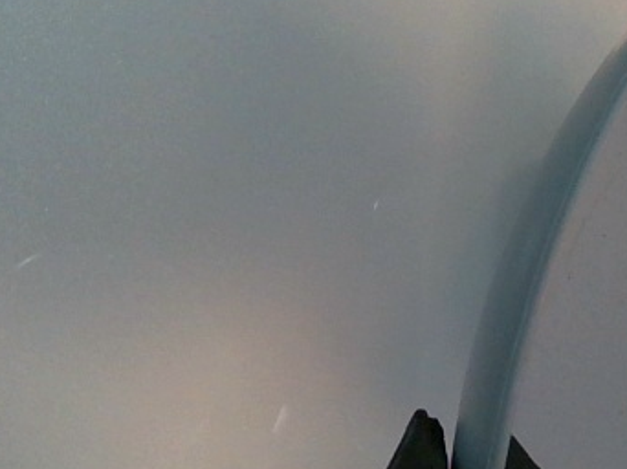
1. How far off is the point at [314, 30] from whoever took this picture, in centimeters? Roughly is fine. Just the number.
41
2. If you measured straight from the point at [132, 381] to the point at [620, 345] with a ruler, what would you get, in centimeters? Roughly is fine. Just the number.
26
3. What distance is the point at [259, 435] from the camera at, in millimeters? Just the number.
355
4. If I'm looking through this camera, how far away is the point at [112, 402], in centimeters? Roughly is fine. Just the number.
33
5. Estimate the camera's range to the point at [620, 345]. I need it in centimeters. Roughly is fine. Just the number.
12
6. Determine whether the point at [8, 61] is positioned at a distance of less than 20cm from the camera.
no
